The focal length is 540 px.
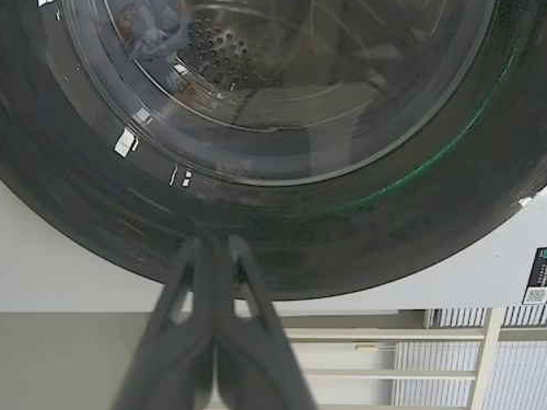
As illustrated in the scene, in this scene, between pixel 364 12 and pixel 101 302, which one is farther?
pixel 101 302

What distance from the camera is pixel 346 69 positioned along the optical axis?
382mm

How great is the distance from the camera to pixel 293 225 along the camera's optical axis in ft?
1.302

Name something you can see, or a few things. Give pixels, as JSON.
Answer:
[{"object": "clothes", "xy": [150, 22]}]

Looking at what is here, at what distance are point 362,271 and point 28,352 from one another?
67.7 centimetres

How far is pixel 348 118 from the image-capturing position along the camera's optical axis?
1.272 ft

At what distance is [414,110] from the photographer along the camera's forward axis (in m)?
0.366

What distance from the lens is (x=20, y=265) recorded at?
1.518ft

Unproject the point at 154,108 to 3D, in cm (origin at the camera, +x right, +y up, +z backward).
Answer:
(-9.1, 7.3, -39.7)

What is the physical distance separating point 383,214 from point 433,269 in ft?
0.287

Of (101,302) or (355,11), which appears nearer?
(355,11)

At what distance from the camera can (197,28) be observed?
0.380m

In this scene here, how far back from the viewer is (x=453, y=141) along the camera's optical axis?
36.1 centimetres

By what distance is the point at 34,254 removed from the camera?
1.490ft

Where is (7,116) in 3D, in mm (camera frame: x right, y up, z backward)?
(-176, 57, -334)

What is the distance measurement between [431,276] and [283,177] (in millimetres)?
148

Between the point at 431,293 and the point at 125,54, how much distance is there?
0.309 metres
